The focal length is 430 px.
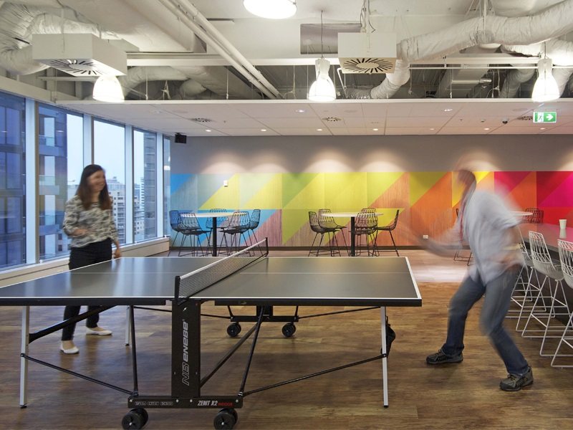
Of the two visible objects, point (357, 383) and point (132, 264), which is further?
point (132, 264)

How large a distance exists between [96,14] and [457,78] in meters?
5.61

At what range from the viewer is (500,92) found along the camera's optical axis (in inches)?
305

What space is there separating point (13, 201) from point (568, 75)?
27.3 ft

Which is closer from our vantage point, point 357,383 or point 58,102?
point 357,383

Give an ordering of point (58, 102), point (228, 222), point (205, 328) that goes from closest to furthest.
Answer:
point (205, 328)
point (58, 102)
point (228, 222)

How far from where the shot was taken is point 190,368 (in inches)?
90.2

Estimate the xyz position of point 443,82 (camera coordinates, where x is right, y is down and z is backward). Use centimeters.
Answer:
(280, -236, -773)

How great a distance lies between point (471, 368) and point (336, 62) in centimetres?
417

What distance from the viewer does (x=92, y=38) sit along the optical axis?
3572 millimetres

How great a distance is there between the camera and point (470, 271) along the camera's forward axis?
117 inches

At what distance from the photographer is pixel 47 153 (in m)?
7.05

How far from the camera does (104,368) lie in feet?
10.6

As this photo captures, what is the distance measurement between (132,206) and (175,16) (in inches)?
238

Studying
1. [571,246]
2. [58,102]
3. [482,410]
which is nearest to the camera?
[482,410]

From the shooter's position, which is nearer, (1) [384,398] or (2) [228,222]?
(1) [384,398]

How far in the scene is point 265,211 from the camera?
10.7m

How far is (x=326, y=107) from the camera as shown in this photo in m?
7.20

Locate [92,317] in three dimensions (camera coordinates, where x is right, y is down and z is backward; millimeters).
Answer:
(-1781, 941, -3980)

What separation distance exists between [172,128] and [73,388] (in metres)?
7.47

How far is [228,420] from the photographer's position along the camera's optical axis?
2.33 metres

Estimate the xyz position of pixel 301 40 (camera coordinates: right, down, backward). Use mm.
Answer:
(188, -2237, -5574)

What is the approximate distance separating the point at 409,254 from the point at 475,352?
6.31m
